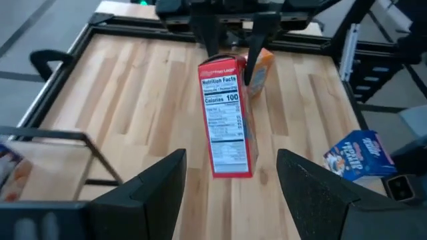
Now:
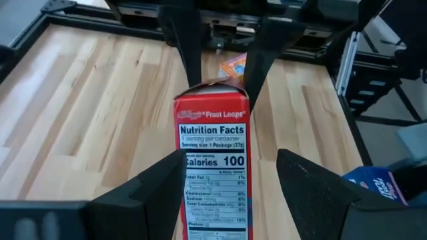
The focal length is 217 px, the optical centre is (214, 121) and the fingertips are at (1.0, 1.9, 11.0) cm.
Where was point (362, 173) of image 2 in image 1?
[355, 136]
